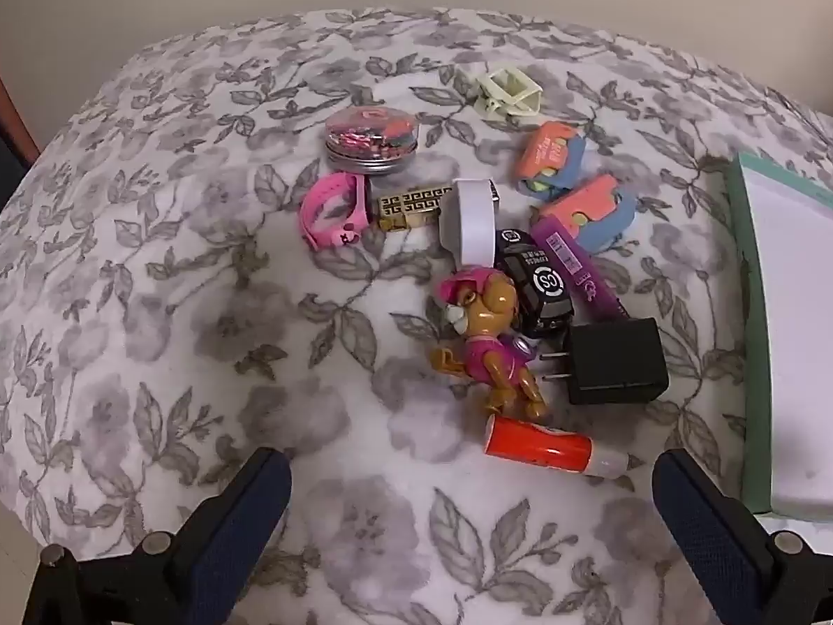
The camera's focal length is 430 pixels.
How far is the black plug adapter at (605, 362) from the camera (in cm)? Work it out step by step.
Actual size ≈ 4.3 cm
Edge pixels: (601, 322), (609, 402)
Size in pixels = √((609 − 601)² + (402 − 322)²) = 80 px
Depth = focal length × actual size ÷ size in pixels = 430 × 4.3 ÷ 80 = 23.1 cm
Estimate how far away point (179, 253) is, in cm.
27.1
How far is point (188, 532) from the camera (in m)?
0.066
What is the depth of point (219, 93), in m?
0.372
